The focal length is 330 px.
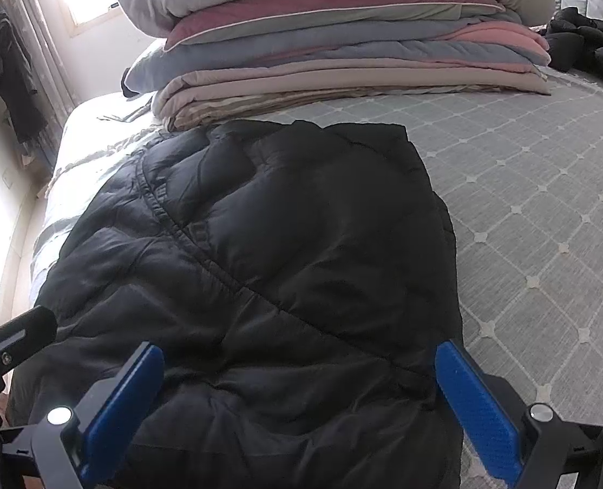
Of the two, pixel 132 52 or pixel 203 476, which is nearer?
pixel 203 476

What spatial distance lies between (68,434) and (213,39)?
2.098 ft

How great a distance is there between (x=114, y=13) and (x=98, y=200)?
188.3 cm

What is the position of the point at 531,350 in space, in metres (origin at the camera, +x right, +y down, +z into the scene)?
(0.185, 0.084, 0.213)

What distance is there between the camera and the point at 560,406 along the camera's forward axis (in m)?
0.173

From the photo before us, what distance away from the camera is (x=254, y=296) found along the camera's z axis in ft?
0.561

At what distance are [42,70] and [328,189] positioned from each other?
76.35 inches

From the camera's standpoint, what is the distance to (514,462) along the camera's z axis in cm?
5.4

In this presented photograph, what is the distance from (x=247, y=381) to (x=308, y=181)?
0.134 m

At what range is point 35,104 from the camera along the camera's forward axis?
4.155 feet

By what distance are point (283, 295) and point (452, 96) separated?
0.594 meters

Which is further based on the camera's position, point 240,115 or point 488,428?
point 240,115

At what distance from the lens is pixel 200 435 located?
0.119 m

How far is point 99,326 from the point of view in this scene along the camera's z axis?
0.518ft

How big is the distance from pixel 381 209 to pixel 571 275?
0.229 m

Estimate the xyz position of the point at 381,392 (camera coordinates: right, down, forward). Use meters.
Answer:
(0.037, 0.068, 0.142)

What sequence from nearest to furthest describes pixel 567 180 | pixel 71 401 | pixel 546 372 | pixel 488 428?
pixel 488 428, pixel 71 401, pixel 546 372, pixel 567 180

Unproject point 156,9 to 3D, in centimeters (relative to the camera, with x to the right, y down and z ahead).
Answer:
(-27.3, -44.9, 47.7)

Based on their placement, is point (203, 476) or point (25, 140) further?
point (25, 140)

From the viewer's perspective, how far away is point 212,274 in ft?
0.586

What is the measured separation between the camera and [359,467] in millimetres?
110

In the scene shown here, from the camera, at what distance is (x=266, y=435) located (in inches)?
4.80

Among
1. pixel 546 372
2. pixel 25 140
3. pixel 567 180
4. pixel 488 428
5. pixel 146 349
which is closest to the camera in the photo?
pixel 488 428
